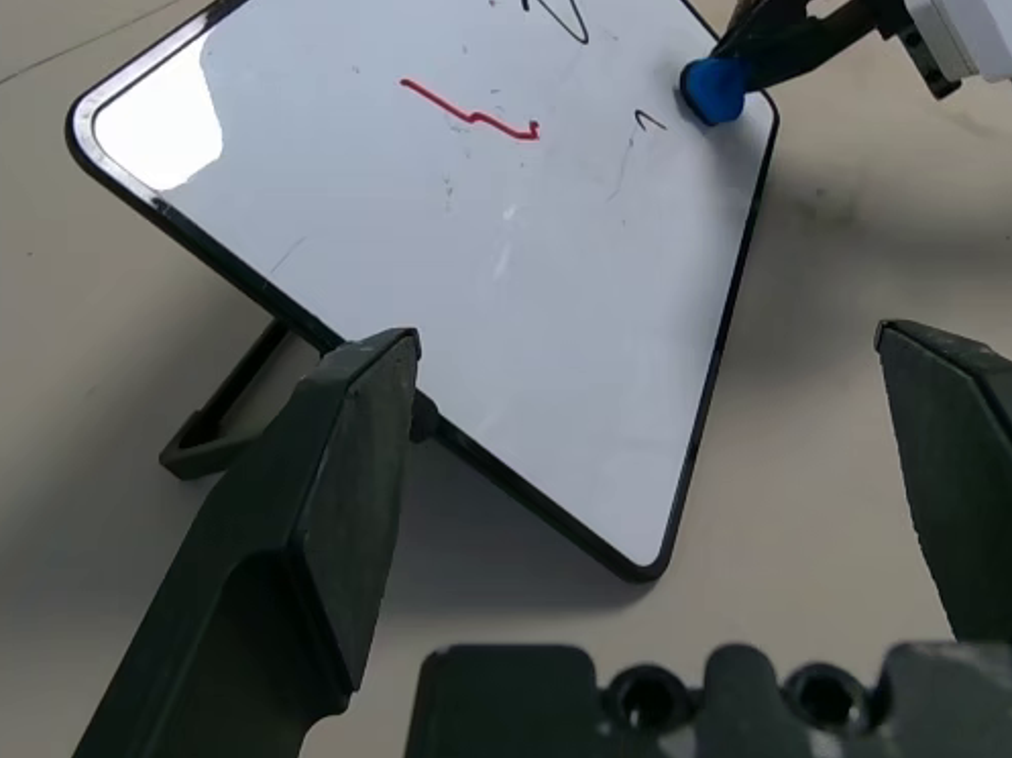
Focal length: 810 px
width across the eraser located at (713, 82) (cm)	3.2
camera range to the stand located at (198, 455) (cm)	26.7
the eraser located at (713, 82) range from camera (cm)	37.7
